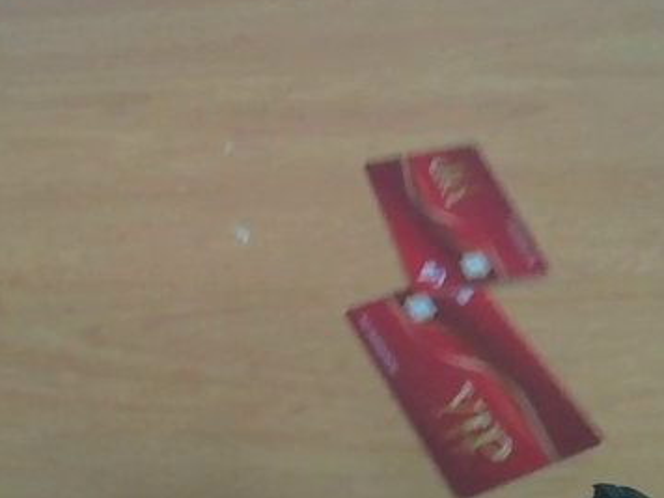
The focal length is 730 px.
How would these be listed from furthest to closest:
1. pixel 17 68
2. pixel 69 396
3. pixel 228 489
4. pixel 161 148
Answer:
pixel 17 68 → pixel 161 148 → pixel 69 396 → pixel 228 489

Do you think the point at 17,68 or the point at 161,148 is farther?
the point at 17,68

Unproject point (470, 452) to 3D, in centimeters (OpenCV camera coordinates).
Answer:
(4.5, 6.7, 24.5)

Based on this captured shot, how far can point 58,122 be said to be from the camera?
1.252ft

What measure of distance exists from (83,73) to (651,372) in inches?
12.88

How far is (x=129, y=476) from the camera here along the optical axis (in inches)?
9.43

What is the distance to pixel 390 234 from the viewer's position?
314 mm

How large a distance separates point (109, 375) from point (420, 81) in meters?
0.224

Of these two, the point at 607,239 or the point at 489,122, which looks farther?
the point at 489,122

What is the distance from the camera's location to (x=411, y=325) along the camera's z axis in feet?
0.922

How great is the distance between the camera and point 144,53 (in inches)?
16.76

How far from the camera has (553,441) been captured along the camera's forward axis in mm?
248

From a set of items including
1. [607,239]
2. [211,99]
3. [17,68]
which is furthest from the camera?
[17,68]

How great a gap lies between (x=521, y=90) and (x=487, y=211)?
0.091 m

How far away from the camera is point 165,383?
26.5 cm

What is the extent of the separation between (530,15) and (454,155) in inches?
5.18

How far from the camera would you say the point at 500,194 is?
329 millimetres

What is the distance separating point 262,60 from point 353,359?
0.683 ft

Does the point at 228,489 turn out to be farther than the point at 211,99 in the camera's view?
No

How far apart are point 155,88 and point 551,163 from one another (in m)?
0.208

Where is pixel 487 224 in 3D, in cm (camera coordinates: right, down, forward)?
(6.4, -1.0, 31.7)

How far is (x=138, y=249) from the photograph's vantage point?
31.3cm

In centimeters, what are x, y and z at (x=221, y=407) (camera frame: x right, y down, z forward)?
(-4.0, 5.7, 25.8)
